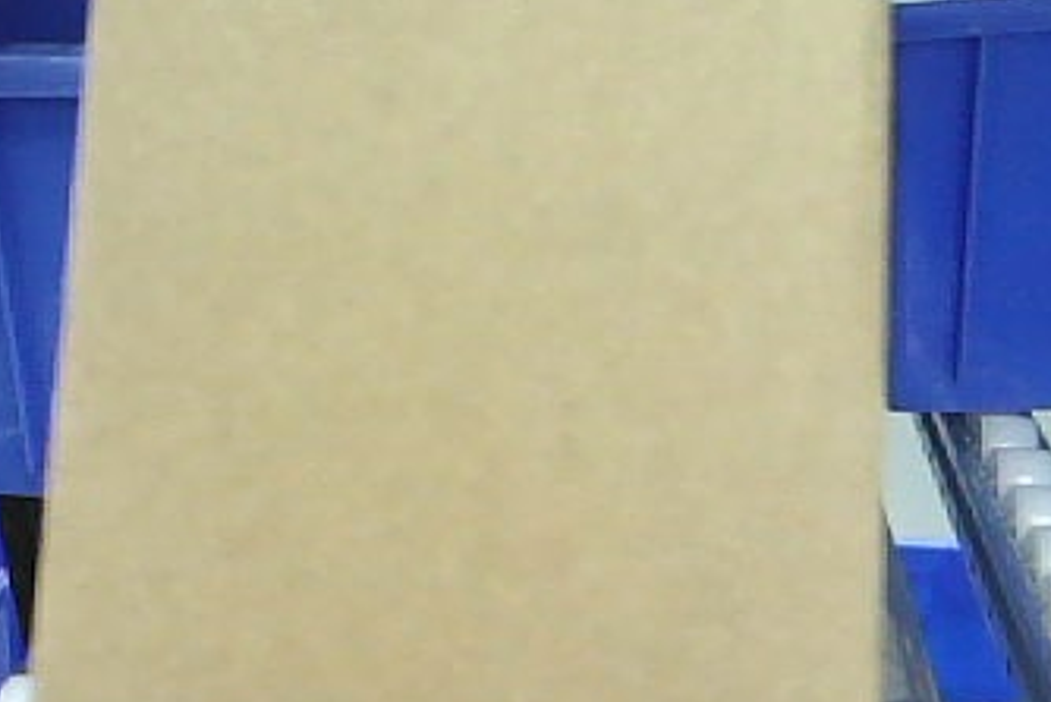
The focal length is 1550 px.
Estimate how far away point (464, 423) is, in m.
0.084
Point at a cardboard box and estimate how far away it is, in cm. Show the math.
Pixel: (467, 520)
Edge pixels: (52, 483), (880, 492)
Size in pixels = √((880 - 52)² + (492 - 483)²) = 828 px
Real size ≈ 4.4 cm
Depth = focal length × real size / size in pixels = 1550 × 4.4 / 828 = 8.2 cm
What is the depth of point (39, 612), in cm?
8.5
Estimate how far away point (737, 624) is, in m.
0.082
